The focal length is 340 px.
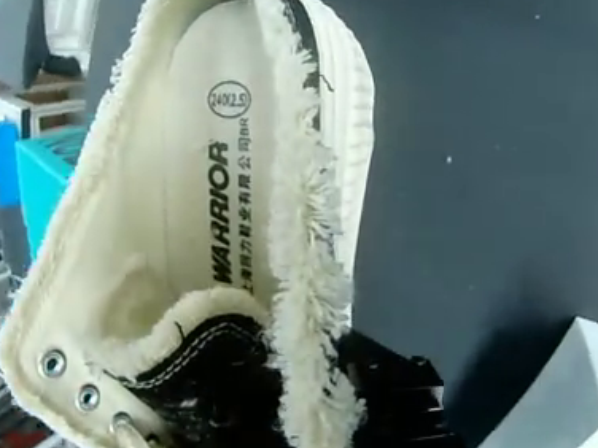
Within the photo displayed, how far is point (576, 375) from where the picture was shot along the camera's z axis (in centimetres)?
19.8

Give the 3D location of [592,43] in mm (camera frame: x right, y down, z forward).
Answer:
(239, -148, 166)

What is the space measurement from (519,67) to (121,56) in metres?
0.53

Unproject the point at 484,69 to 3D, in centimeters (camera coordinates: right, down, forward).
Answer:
(15.0, -12.7, 22.4)

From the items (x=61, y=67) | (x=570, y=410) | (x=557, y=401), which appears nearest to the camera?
(x=570, y=410)

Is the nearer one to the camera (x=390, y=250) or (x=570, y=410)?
(x=570, y=410)

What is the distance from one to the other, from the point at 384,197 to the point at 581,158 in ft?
0.62

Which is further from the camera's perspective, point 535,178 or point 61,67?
point 61,67

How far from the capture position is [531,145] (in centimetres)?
22.4

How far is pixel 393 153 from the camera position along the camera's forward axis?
11.31 inches

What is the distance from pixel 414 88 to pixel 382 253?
160 mm

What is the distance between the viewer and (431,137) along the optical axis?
0.27 m

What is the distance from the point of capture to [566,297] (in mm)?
242

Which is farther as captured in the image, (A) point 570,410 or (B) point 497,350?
(B) point 497,350

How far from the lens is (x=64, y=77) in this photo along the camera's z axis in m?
0.92

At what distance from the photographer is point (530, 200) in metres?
0.24

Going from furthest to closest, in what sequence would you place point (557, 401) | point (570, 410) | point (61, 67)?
1. point (61, 67)
2. point (557, 401)
3. point (570, 410)

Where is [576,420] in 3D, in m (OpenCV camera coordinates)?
(0.214, 0.161, 0.162)

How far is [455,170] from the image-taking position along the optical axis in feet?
0.87

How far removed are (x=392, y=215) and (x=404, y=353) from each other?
164mm

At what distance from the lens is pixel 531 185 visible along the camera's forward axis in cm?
23.4

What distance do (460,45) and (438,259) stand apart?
0.646 ft

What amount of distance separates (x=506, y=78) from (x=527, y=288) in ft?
0.63
